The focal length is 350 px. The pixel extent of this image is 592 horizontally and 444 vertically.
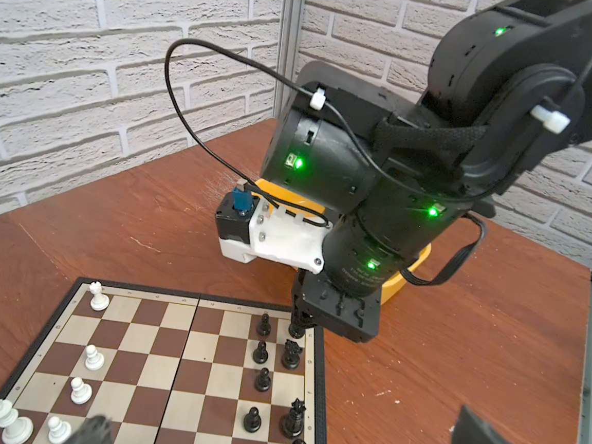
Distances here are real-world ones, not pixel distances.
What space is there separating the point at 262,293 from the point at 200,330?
0.324ft

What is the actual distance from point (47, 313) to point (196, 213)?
23.8cm

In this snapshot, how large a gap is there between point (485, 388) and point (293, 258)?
28.8 cm

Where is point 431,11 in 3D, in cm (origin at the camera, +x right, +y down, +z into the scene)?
(24.3, -35.5, 64.6)

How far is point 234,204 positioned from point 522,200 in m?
0.62

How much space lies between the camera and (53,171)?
1.725 feet

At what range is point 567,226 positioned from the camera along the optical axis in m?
0.65

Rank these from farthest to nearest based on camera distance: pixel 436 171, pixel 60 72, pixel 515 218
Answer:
pixel 515 218 → pixel 60 72 → pixel 436 171

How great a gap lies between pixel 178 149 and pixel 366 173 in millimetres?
591

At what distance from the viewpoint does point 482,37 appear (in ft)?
0.60

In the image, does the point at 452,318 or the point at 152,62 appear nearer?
the point at 452,318

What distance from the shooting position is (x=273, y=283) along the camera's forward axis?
0.46 meters

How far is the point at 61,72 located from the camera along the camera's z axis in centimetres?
48.5

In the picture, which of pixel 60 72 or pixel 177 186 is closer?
pixel 60 72

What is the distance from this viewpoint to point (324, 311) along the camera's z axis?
257 mm

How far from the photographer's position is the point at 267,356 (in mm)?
355

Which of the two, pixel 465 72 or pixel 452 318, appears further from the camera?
pixel 452 318

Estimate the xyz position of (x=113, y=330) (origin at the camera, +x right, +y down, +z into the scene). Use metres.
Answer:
(-0.192, 0.107, 0.354)

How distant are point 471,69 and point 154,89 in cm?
57.4

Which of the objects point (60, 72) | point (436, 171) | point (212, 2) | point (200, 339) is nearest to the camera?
point (436, 171)

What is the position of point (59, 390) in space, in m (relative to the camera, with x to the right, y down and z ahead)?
(-0.214, 0.142, 0.300)

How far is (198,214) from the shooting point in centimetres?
55.3

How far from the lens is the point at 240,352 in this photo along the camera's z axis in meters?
0.36
